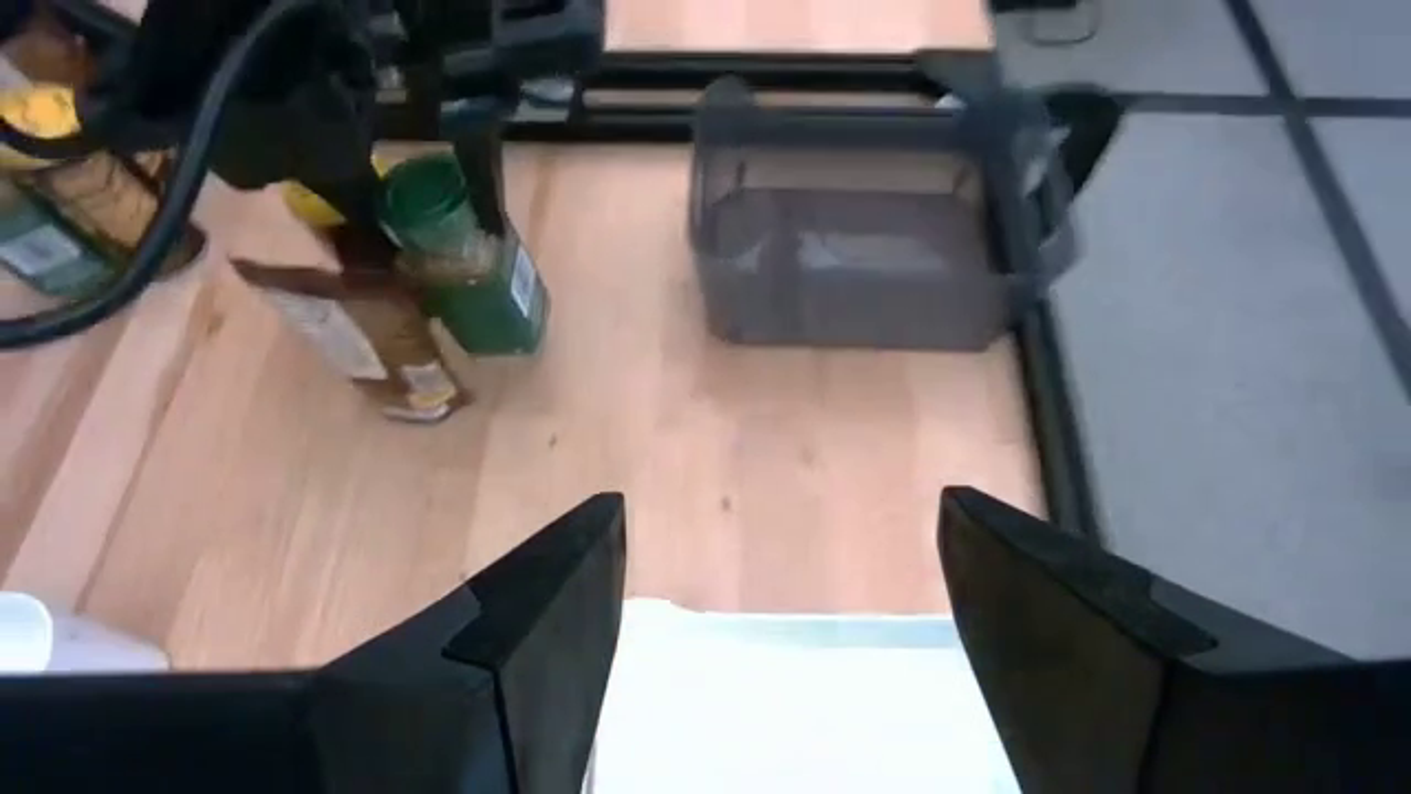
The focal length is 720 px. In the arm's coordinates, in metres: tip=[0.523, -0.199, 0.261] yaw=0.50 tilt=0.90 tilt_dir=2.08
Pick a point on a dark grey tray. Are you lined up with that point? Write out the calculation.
Dark grey tray: at (860, 210)
Going straight down, the gripper lands at: (739, 725)
Gap right in the image ≈ 0.083 m
Gap up in the image ≈ 0.311 m
Image right, in the arm's axes = (cos(yaw), sin(yaw)) = (cos(0.50), sin(0.50)) = (0.878, 0.479)
Image up, in the arm's axes = (-sin(yaw), cos(yaw)) = (-0.479, 0.878)
Move = gap right × image right + gap up × image up = 0.083 × (0.878, 0.479) + 0.311 × (-0.479, 0.878) = (-0.076, 0.313) m
Target = tip + move = (0.523, -0.199) + (-0.076, 0.313) = (0.447, 0.114) m
Length of the move = √((-0.076)² + 0.313²) = 0.322 m
Lined up (within 0.02 m)? 0.322 ≥ 0.02, so no
